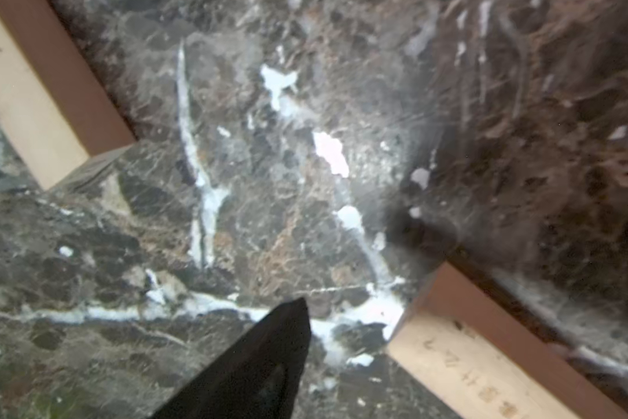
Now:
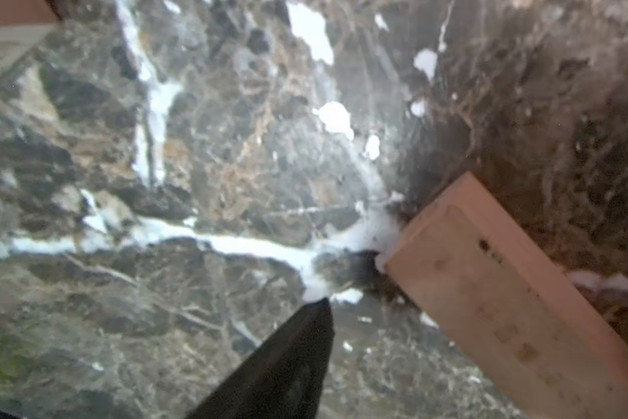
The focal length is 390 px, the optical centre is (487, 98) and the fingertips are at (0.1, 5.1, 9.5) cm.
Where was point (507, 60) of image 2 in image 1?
[484, 177]
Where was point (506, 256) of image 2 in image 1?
[478, 332]
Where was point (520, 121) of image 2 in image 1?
[496, 223]
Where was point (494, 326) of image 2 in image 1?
[477, 389]
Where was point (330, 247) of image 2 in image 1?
[346, 320]
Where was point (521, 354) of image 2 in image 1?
[503, 411]
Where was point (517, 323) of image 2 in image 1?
[496, 385]
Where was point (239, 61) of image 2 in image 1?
[275, 173]
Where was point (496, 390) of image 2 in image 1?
out of view
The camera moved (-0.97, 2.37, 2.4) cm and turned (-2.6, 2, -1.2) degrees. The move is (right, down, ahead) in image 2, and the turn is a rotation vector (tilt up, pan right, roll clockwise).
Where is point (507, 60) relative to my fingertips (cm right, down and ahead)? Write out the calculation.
Match in image 1: (484, 177)
Lens distortion: small, but non-square pixels can throw off triangulation
Depth by eye ≈ 8.7 cm
Right of the camera = (x − centre x) × depth ÷ focal length = (507 − 487) × 8.7 ÷ 390 = 0.4 cm
Down from the camera = (y − centre y) × depth ÷ focal length = (60 − 98) × 8.7 ÷ 390 = -0.8 cm
Offset = (right, down, depth) − fingertips = (0.4, -0.8, 8.7) − (0.1, 5.1, 9.5) = (0.3, -5.9, -0.8) cm
Would the fingertips close on that exact spot? no
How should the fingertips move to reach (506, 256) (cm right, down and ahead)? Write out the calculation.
Match in image 1: (478, 332)
Lens distortion: small, but non-square pixels can throw off triangulation
Depth by eye ≈ 8.4 cm
Right of the camera ≈ 0.4 cm
Down from the camera ≈ 3.2 cm
Offset = (right, down, depth) − fingertips = (0.4, 3.2, 8.4) − (0.1, 5.1, 9.5) = (0.3, -1.9, -1.1) cm
Would the fingertips close on that exact spot? no
